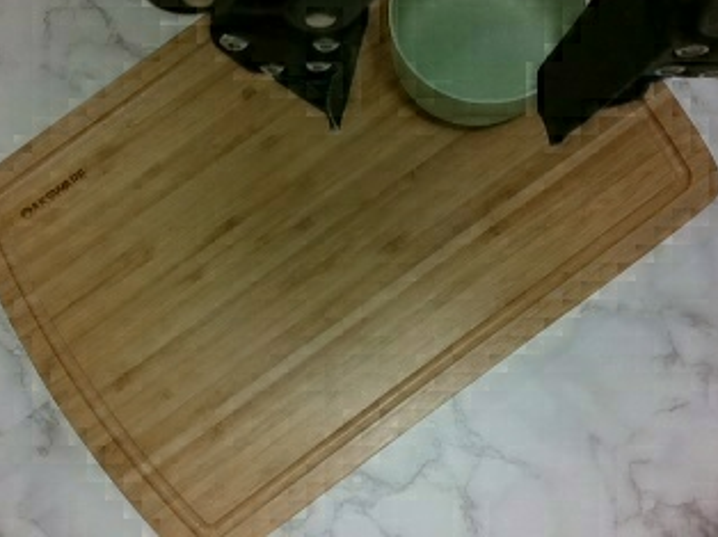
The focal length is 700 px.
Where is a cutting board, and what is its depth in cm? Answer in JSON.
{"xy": [328, 298], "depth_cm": 44.5}
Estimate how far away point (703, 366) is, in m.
0.429
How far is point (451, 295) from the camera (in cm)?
44.2
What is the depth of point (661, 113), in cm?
45.3
